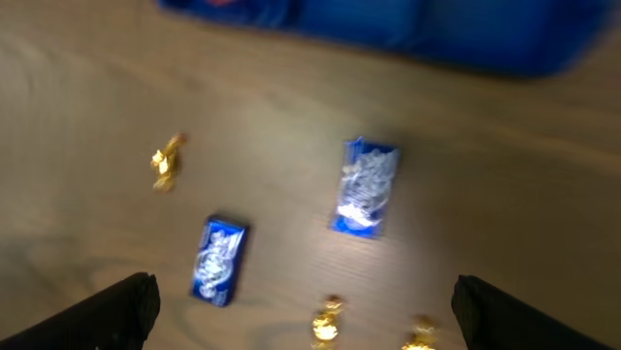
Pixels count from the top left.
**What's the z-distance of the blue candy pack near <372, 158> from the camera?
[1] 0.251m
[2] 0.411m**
1

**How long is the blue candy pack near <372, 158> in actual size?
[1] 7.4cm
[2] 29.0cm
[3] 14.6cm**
1

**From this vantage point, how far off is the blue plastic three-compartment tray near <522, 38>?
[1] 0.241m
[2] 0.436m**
1

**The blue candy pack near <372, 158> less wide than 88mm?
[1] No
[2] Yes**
2

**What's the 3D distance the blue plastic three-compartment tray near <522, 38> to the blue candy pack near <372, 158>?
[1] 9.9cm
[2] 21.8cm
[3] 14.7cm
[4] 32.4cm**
3

